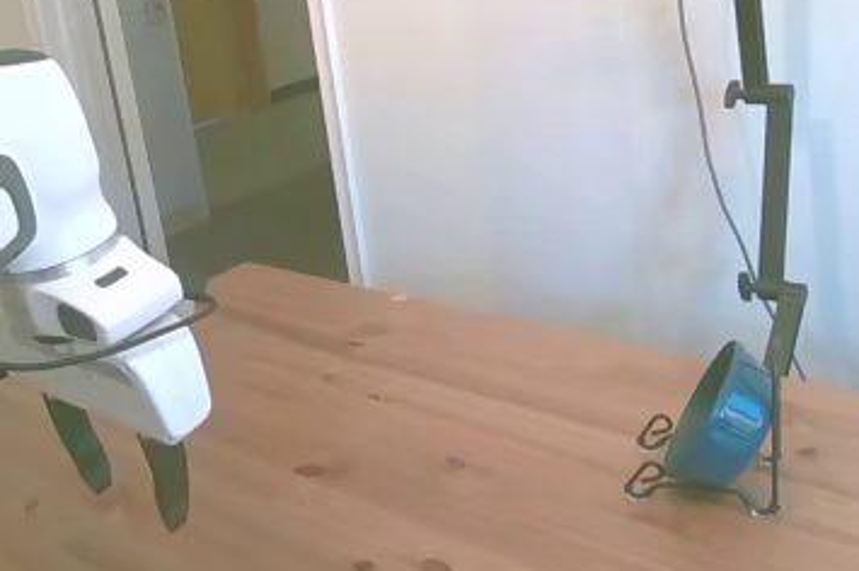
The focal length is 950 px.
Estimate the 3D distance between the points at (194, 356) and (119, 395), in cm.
6.0
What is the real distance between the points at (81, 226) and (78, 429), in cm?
19.5
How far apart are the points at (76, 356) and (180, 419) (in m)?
0.097
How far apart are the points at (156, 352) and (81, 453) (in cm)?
17.8
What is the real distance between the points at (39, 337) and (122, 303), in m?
0.087
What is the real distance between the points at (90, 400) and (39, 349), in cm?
5.5
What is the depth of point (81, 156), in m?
0.598
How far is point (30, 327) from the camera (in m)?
0.613
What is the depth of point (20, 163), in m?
0.560
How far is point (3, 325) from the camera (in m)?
0.690
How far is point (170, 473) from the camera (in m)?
0.659
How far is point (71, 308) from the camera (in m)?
0.588
